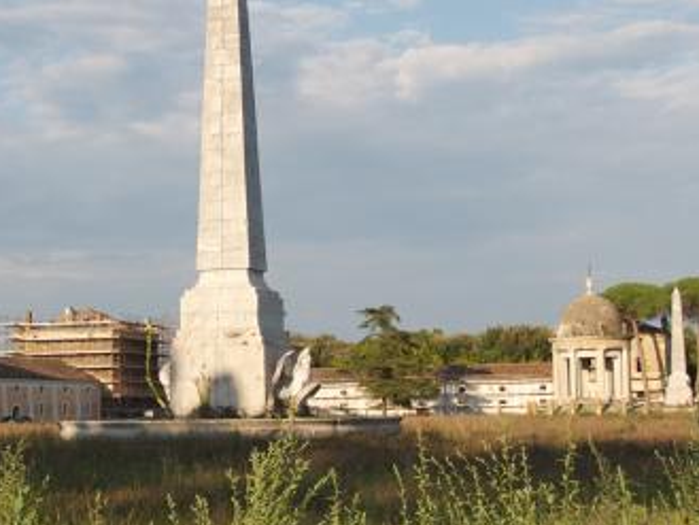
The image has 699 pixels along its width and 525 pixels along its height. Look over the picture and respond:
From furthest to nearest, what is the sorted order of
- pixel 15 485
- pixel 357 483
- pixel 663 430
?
pixel 663 430 > pixel 357 483 > pixel 15 485

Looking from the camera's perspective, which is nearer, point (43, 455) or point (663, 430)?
point (43, 455)

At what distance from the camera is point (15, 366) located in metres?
70.8

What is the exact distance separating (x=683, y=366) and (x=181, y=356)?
30.0 m

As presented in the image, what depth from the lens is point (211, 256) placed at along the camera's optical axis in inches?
864

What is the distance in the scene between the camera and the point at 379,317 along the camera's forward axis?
219 ft

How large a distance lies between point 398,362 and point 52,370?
1863cm

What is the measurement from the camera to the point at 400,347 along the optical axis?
63.6 meters

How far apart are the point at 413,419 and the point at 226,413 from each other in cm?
616

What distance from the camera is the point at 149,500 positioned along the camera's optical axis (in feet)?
38.9

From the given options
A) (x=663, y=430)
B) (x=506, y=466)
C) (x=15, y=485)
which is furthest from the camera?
(x=663, y=430)

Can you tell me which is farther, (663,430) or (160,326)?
(160,326)

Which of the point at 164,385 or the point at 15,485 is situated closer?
the point at 15,485

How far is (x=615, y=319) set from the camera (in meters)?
56.8

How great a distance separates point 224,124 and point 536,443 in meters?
6.59

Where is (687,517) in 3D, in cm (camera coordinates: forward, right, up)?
(744, 161, -123)

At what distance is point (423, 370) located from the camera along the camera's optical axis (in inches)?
2506

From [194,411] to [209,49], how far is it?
5.31 metres

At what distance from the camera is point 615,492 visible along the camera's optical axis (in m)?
9.75

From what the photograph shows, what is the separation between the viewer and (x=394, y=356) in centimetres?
6341

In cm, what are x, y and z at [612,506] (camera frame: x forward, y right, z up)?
(857, 145, -136)

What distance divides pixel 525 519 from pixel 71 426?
16141mm

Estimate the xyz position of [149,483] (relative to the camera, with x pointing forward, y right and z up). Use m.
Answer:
(13.16, -1.75, -1.93)
